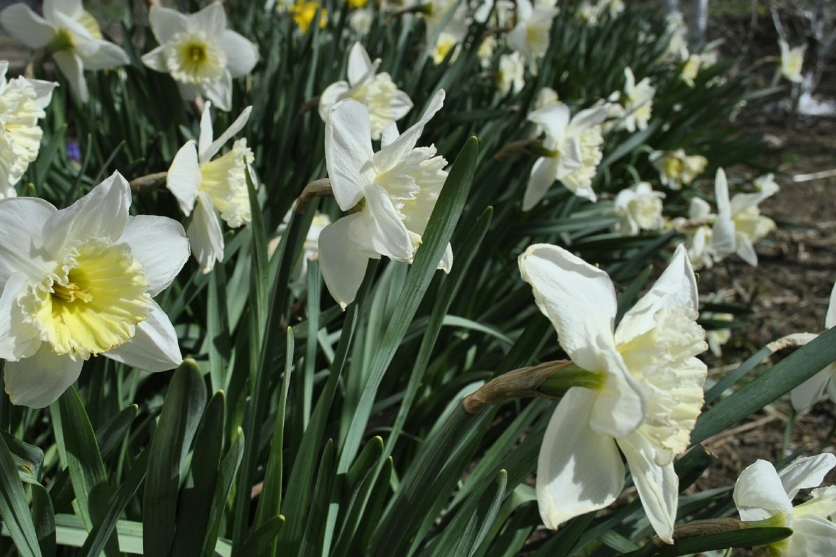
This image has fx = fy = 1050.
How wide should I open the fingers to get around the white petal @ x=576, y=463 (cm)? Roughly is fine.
3cm

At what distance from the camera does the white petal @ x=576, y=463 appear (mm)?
341mm

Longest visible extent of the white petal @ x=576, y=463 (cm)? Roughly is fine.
4cm

